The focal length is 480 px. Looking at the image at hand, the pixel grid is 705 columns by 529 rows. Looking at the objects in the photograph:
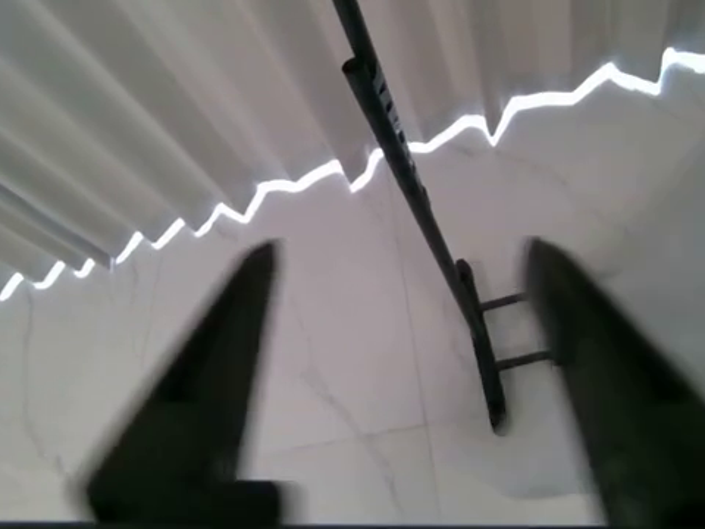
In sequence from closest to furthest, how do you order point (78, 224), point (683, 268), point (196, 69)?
point (683, 268) → point (196, 69) → point (78, 224)

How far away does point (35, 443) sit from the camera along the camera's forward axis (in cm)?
135.9

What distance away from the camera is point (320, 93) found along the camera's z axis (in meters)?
1.255

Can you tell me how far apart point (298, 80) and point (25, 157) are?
77.2 cm

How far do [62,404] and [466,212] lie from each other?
4.167 feet

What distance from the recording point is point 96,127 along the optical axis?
4.112 feet

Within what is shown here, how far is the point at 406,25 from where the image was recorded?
1.129 meters

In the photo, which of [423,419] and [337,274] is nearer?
[423,419]

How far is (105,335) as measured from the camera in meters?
1.465

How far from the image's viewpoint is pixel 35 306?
5.468 ft

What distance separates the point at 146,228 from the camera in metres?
1.568

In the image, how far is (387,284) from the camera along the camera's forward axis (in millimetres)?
1205

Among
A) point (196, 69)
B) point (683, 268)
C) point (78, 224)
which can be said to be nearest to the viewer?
point (683, 268)

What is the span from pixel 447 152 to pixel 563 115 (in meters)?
0.324

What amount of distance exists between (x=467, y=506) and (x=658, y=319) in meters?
0.526

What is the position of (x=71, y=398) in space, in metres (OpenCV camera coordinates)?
(-0.816, 0.391, 1.392)

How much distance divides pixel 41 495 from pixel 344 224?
42.79 inches

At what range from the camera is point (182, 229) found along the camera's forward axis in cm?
159.2

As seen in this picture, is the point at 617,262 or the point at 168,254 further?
the point at 168,254

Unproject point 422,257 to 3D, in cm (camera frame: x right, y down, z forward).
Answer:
(17.7, -1.7, 120.5)

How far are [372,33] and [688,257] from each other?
2.822 ft

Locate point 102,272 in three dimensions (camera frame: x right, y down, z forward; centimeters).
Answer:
(-84.7, 2.7, 162.8)

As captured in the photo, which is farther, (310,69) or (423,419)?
(310,69)
